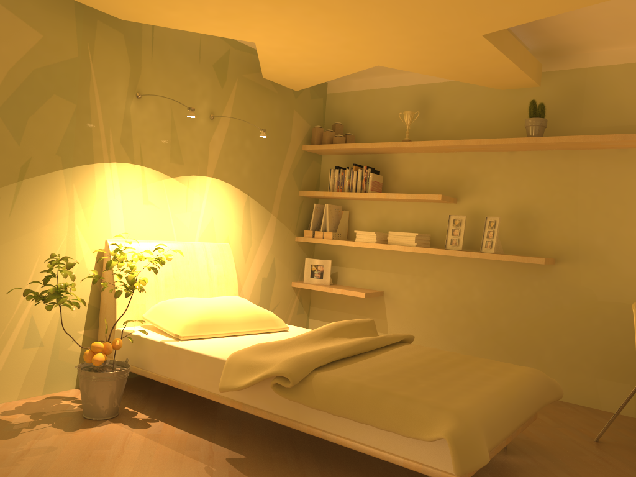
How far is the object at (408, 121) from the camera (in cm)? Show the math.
Endpoints: (409, 110), (409, 141)
True span ≈ 24.3 cm
Span in the image = 141 − 110 = 31 px
Focal length ≈ 550 px
Depth = focal length × true span / span in the image = 550 × 24.3 / 31 = 431.1 cm
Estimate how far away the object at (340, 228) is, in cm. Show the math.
Endpoints: (344, 210), (344, 240)
True span ≈ 25.7 cm
Span in the image = 240 − 210 = 30 px
Depth = focal length × true span / span in the image = 550 × 25.7 / 30 = 471.2 cm
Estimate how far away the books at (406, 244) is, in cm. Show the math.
Endpoints: (388, 245), (429, 245)
True span ≈ 32.7 cm
Span in the image = 429 − 388 = 41 px
Depth = focal length × true span / span in the image = 550 × 32.7 / 41 = 438.7 cm
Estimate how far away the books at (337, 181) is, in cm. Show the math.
Endpoints: (337, 168), (335, 191)
True span ≈ 20.1 cm
Span in the image = √((337 − 335)² + (191 − 168)²) = 23 px
Depth = focal length × true span / span in the image = 550 × 20.1 / 23 = 480.7 cm
